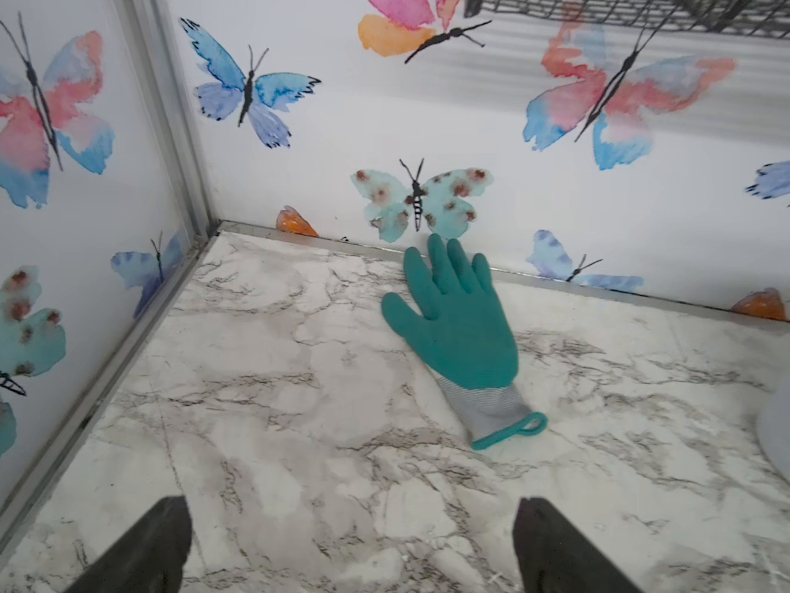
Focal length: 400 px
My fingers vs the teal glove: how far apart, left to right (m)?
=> 0.10 right
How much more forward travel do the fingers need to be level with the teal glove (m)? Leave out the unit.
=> 0.26
